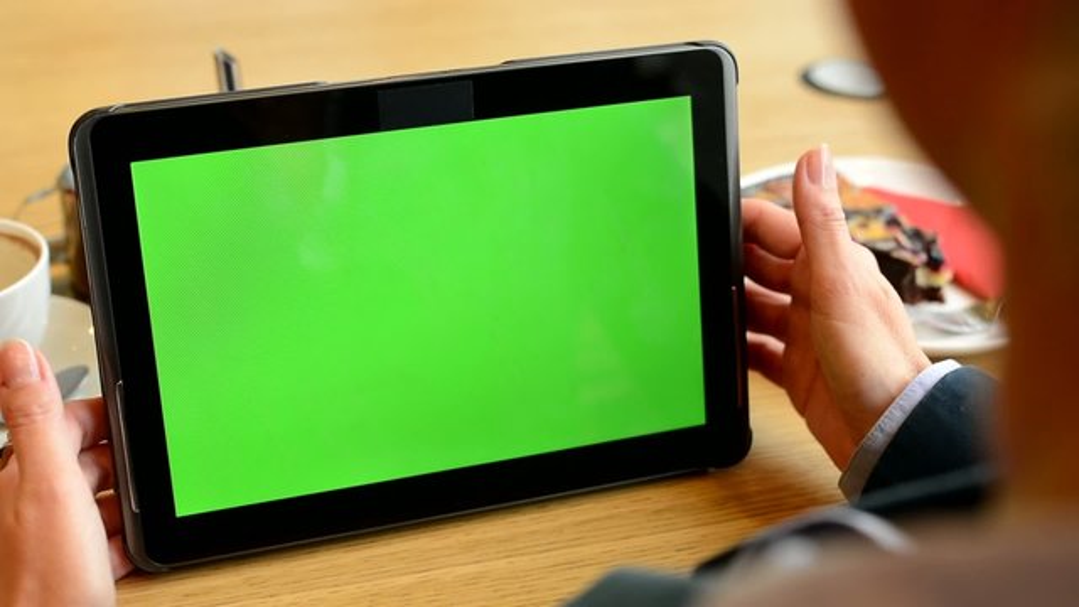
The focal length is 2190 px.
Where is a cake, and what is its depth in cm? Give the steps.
Position in the image: (880, 238)
Edges: (778, 177), (950, 280)
Apparent size = sqrt((950 - 778)^2 + (280 - 177)^2) = 200 px
Real size: about 9.6 cm
Distance from the camera = focal length * real size / apparent size = 2190 * 9.6 / 200 = 105.1 cm
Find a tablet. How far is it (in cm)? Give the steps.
Position in the image: (415, 292)
Edges: (101, 353), (739, 231)
Apparent size = sqrt((739 - 101)^2 + (353 - 231)^2) = 650 px
Real size: about 26.3 cm
Distance from the camera = focal length * real size / apparent size = 2190 * 26.3 / 650 = 88.6 cm
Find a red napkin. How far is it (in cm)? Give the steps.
Position in the image: (956, 240)
Edges: (864, 188), (1003, 284)
Apparent size = sqrt((1003 - 864)^2 + (284 - 188)^2) = 169 px
Real size: about 8.2 cm
Distance from the camera = focal length * real size / apparent size = 2190 * 8.2 / 169 = 106.3 cm
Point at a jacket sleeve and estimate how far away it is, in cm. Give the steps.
Position in the image: (939, 432)
Edges: (864, 494), (993, 380)
Apparent size = sqrt((993 - 864)^2 + (494 - 380)^2) = 172 px
Real size: about 6.9 cm
Distance from the camera = focal length * real size / apparent size = 2190 * 6.9 / 172 = 87.9 cm
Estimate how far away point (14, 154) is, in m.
1.202
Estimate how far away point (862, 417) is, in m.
0.914
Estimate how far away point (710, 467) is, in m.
0.933
